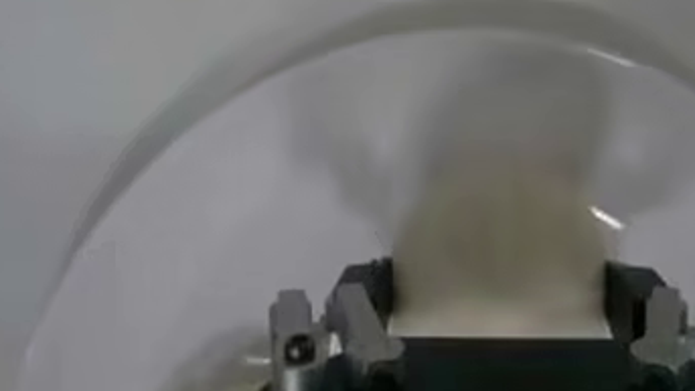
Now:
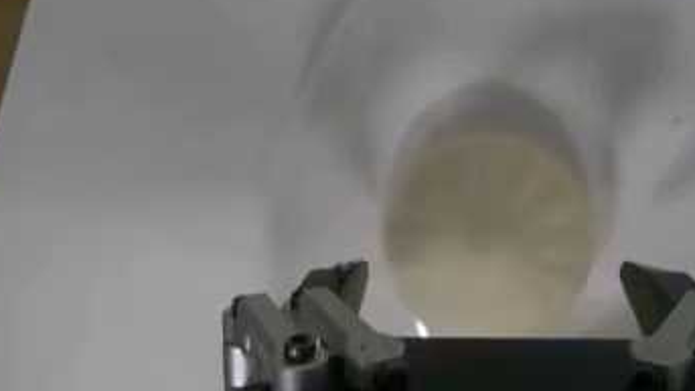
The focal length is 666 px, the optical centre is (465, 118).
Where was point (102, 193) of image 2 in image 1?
out of view
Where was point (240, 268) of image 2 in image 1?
out of view
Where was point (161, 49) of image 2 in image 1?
out of view
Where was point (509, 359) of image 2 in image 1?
on the gripper
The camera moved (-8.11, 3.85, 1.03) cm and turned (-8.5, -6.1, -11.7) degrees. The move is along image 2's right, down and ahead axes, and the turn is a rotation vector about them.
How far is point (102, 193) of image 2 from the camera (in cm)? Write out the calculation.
In image 1: out of view, so can't triangulate
Depth by eye ≈ 27.4 cm
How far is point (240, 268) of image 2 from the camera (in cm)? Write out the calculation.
In image 1: out of view, so can't triangulate
Depth by eye ≈ 27.5 cm
